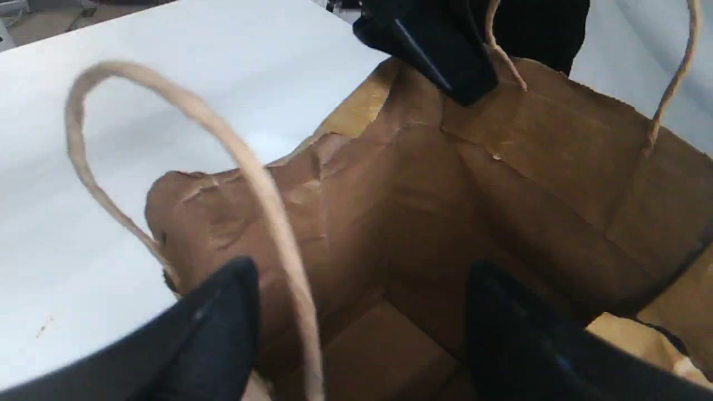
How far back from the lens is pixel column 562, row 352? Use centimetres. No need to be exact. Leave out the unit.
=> 8
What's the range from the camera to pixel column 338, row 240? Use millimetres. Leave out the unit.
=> 354
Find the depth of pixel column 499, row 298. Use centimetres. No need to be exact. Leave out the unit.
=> 10
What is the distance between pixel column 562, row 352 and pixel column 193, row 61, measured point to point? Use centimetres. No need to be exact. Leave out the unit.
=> 79
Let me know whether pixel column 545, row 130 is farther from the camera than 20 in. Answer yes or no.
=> no
